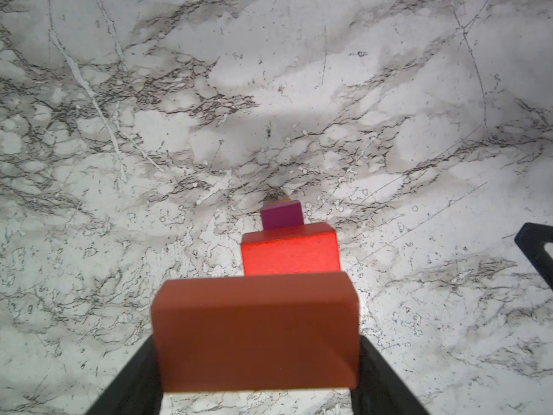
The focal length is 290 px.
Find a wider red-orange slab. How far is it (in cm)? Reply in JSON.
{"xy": [242, 332], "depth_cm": 8.3}
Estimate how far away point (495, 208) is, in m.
0.293
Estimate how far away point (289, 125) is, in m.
0.289
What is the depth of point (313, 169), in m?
0.292
